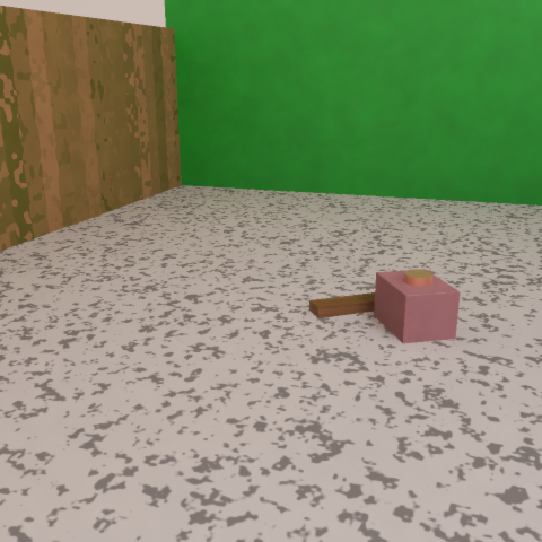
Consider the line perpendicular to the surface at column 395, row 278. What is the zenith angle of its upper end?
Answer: 1 deg
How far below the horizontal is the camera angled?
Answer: 18 deg
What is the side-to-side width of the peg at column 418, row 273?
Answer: 2.6 cm
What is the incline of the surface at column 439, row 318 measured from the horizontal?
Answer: 90 deg
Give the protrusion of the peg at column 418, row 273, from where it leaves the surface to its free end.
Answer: 0.8 cm
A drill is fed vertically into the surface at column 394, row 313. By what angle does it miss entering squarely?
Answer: 90 deg
